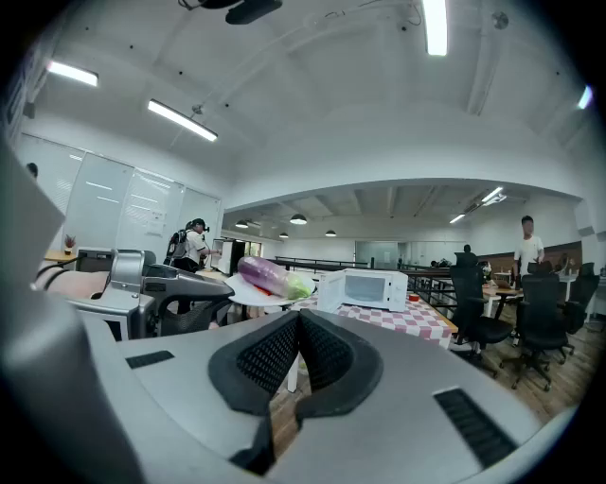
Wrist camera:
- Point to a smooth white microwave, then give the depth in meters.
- (365,289), 0.92m
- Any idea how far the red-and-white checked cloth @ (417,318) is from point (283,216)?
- 5.45m.
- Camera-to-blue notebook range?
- Not in view.
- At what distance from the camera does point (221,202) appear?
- 3.15m.
